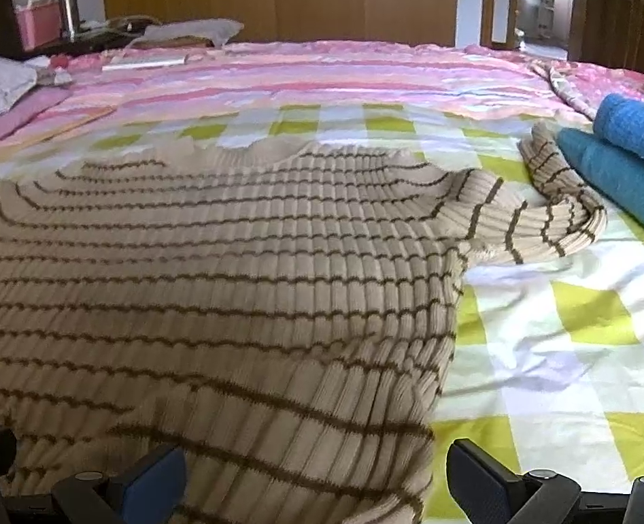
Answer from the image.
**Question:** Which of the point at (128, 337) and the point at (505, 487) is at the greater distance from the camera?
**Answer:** The point at (128, 337).

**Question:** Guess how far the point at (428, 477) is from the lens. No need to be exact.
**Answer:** 17 cm.

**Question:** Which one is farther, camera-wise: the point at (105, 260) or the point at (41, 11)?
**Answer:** The point at (41, 11).

